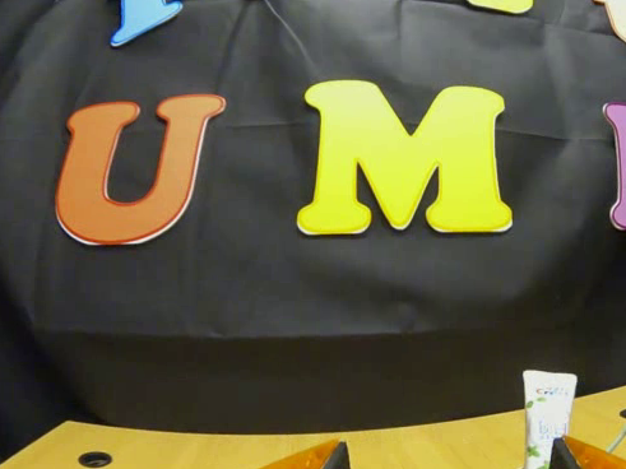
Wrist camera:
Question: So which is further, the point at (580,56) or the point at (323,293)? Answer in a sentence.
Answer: Seen from the camera, of the point at (580,56) and the point at (323,293) the further one is the point at (580,56).

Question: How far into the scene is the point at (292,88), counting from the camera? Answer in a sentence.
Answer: The distance between the lens and the point at (292,88) is 68.3 cm.

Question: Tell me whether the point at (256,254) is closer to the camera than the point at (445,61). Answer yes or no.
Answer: Yes

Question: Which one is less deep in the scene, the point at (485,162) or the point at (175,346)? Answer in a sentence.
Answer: Of the two, the point at (485,162) and the point at (175,346), the one nearest the camera is the point at (175,346).

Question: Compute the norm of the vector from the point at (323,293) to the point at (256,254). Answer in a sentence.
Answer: distance from the point at (323,293) to the point at (256,254) is roughly 12.0 cm

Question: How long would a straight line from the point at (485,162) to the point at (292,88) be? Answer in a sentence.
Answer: The distance from the point at (485,162) to the point at (292,88) is 37.7 cm.

